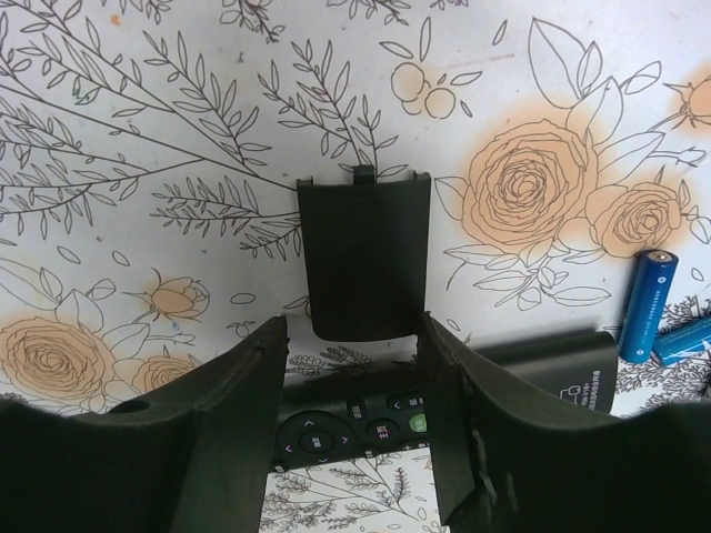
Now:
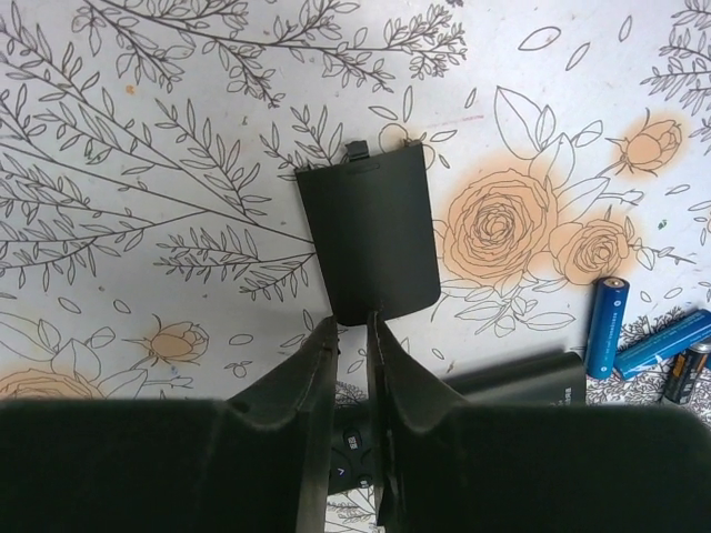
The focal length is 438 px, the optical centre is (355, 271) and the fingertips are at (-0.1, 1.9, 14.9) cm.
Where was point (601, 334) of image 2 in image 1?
[640, 314]
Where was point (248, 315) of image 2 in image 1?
[249, 273]
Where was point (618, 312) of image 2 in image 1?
[661, 290]
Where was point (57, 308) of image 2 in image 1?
[56, 257]
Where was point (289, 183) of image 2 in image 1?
[291, 130]
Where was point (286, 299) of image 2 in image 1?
[289, 258]
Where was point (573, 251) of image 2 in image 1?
[614, 218]
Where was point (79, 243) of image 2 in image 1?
[74, 190]
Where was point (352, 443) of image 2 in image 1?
[356, 412]
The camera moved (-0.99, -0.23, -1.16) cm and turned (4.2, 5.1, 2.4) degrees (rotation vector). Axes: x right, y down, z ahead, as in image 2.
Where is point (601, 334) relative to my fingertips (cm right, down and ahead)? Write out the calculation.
Match in image 1: (640, 314)
Lens distortion: small
Corrected for the turn = (640, 314) rotated by (-4.2, -5.1, -2.4) degrees = (592, 333)
Disparity in x = 592 - 601 = -9 px, too small to triangulate
Estimated depth ~ 16.6 cm
Right of the camera = (x - centre x) * depth / focal length = (601 - 355) * 16.6 / 438 = 9.3 cm
Down from the camera = (y - centre y) * depth / focal length = (334 - 271) * 16.6 / 438 = 2.4 cm
Offset = (right, down, depth) - fingertips = (9.3, 2.4, 16.6) - (-0.1, 1.9, 14.9) = (9.4, 0.5, 1.7) cm
Between the fingers? no
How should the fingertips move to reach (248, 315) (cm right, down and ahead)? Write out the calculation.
Match in image 1: (249, 273)
Lens distortion: small
Corrected for the turn = (249, 273) rotated by (-4.2, -5.1, -2.4) degrees = (207, 311)
Disparity in x = 207 - 248 = -41 px
Pixels from centre = 207 - 355 = -148 px
Depth = (focal length * move right - pixels from centre * move ahead) / disparity = (438 * (-0.99) - (-148) * (-1.16)) / (-41) = (-433.62 - 171.68) / (-41) = -605.3 / (-41) = 14.8 cm
Right of the camera = (x - centre x) * depth / focal length = (248 - 355) * 14.8 / 438 = -3.6 cm
Down from the camera = (y - centre y) * depth / focal length = (315 - 271) * 14.8 / 438 = 1.5 cm
Offset = (right, down, depth) - fingertips = (-3.6, 1.5, 14.8) - (-0.1, 1.9, 14.9) = (-3.5, -0.4, -0.1) cm
Between the fingers? maybe
